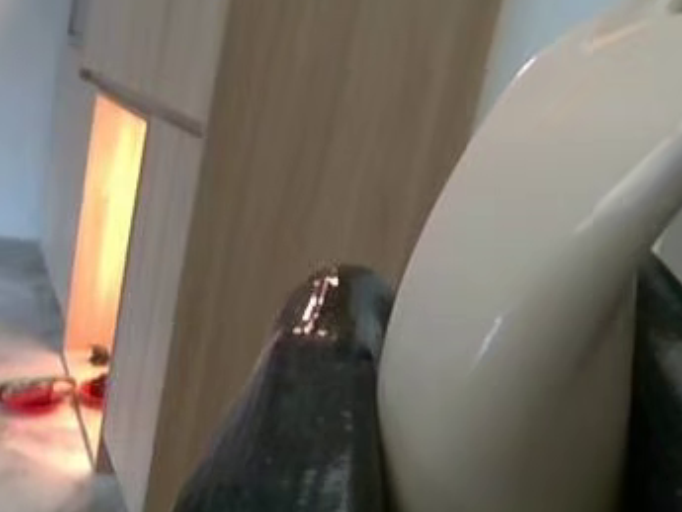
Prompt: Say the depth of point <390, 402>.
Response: 6.3 cm

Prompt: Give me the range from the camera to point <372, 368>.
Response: 6.7 cm

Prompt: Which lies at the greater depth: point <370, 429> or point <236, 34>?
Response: point <236, 34>

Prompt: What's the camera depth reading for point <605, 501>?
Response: 6.0 cm

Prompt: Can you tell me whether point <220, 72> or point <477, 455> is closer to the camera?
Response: point <477, 455>

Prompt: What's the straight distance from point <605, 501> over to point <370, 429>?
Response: 1.9 cm

